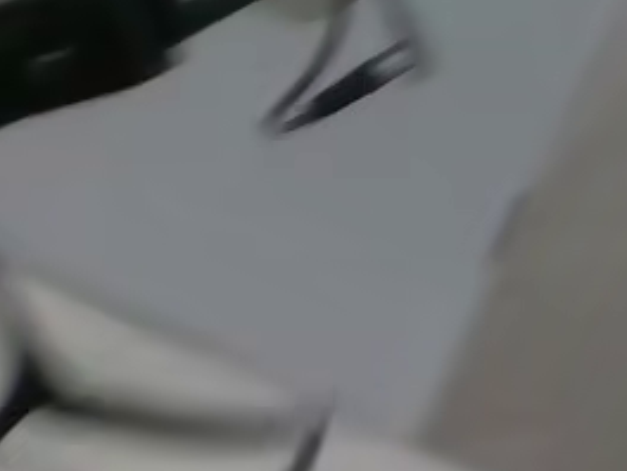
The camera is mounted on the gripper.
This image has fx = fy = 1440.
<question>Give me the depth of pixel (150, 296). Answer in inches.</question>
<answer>About 32.2 in</answer>
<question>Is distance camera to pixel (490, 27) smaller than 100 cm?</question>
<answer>Yes</answer>
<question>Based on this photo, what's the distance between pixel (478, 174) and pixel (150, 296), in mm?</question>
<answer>About 196 mm</answer>
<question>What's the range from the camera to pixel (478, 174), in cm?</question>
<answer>About 78.4 cm</answer>
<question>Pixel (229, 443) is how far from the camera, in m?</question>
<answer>About 0.691 m</answer>
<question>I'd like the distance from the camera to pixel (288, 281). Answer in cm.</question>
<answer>About 80.4 cm</answer>
